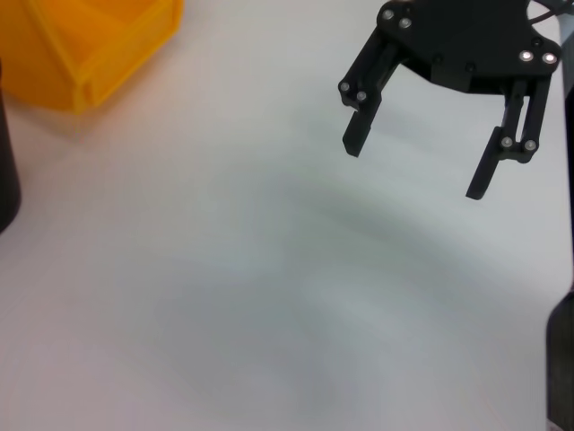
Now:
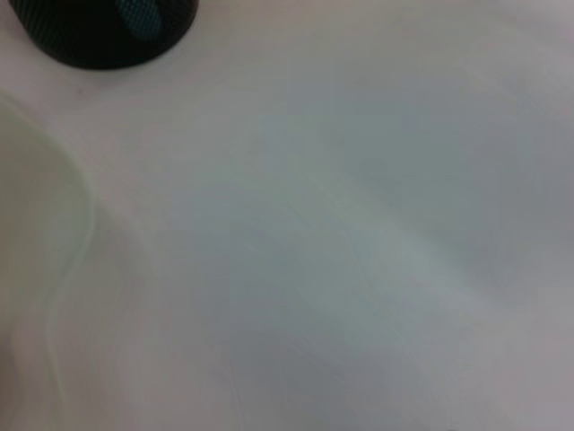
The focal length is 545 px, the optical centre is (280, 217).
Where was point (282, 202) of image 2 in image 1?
[91, 339]
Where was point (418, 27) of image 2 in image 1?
[188, 206]
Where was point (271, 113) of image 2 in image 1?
[81, 274]
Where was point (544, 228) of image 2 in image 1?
[281, 334]
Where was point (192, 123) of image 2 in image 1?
[17, 287]
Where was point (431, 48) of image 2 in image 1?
[198, 220]
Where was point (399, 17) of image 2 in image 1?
[175, 200]
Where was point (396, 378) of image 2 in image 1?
out of view
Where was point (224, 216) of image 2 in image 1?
[44, 355]
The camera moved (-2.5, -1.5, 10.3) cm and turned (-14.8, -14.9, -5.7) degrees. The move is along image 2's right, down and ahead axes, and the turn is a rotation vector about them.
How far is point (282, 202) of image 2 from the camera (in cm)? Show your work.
Match in image 1: (91, 339)
Lens distortion: small
Corrected for the turn = (91, 339) rotated by (14.8, 14.9, 5.7) degrees = (239, 182)
Disparity in x = 239 − 282 = -43 px
Pixels from centre = 239 − 280 = -41 px
Depth = (focal length × move right − pixels from centre × move ahead) ÷ disparity = (545 × (-2.5) − (-41) × 10.3) ÷ (-43) = (-1362.5 − (-422.3)) ÷ (-43) = -940.2 ÷ (-43) = 21.9 cm
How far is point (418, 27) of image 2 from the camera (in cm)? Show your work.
Match in image 1: (188, 206)
Lens distortion: small
Corrected for the turn = (188, 206) rotated by (14.8, 14.9, 5.7) degrees = (339, 59)
Disparity in x = 339 − 418 = -79 px
Pixels from centre = 339 − 280 = 59 px
Depth = (focal length × move right − pixels from centre × move ahead) ÷ disparity = (545 × (-2.5) − 59 × 10.3) ÷ (-79) = (-1362.5 − 607.7) ÷ (-79) = -1970.2 ÷ (-79) = 24.9 cm
